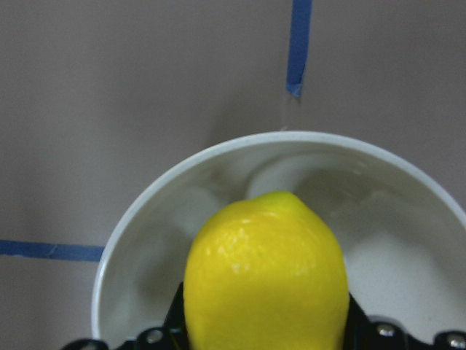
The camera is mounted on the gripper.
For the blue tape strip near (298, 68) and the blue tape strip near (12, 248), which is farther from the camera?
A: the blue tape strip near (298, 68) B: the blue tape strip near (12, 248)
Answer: B: the blue tape strip near (12, 248)
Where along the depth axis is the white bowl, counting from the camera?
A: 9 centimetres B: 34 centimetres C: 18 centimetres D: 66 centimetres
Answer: C: 18 centimetres
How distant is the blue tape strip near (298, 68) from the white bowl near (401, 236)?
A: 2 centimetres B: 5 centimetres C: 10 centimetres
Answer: C: 10 centimetres
